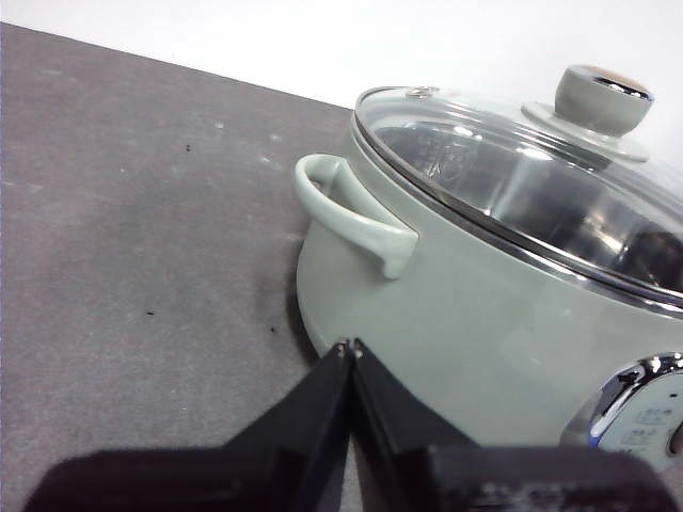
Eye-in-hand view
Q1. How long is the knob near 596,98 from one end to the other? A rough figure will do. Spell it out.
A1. five centimetres

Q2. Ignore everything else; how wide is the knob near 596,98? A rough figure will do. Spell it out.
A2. four centimetres

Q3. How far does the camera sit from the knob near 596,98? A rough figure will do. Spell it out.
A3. twenty-nine centimetres

